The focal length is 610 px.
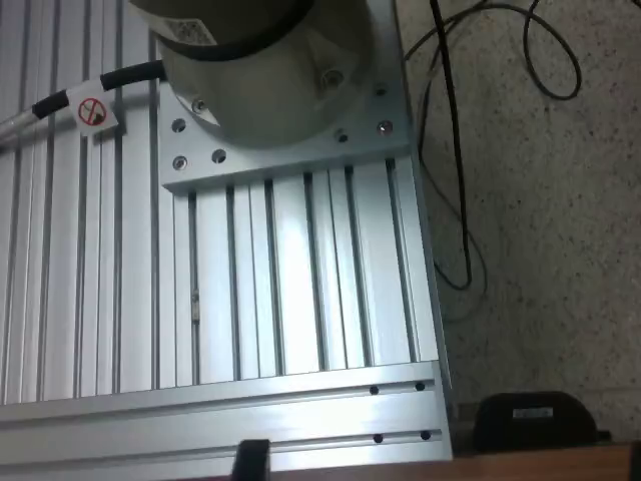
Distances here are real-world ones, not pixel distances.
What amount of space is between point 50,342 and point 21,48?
0.261m

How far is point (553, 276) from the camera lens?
1139 mm

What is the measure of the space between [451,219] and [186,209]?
2.722 ft

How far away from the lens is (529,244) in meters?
1.161

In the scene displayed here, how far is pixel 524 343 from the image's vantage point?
1125mm

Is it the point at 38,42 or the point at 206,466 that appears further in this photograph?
the point at 38,42

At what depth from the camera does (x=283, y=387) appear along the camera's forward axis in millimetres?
402

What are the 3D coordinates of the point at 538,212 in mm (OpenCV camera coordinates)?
(416, -56, 1172)

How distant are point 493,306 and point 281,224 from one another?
0.806 meters

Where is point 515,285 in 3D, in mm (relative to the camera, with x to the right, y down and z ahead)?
(366, 80, 1150)

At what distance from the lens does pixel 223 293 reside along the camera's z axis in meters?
0.433

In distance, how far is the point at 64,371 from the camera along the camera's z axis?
1.470 feet

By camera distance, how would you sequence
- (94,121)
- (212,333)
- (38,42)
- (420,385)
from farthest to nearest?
(38,42)
(94,121)
(212,333)
(420,385)

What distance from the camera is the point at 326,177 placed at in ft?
1.432

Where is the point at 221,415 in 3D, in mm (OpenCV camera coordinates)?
(-65, 115, 410)

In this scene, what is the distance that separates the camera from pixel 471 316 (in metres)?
1.155

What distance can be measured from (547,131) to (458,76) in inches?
8.38

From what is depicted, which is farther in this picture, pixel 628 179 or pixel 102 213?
pixel 628 179

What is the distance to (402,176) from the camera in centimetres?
42.4

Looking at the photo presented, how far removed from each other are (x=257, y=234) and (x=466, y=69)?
0.967m

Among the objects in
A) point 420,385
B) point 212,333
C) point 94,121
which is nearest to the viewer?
point 420,385

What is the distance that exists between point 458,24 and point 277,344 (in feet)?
3.558

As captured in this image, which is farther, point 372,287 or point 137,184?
point 137,184
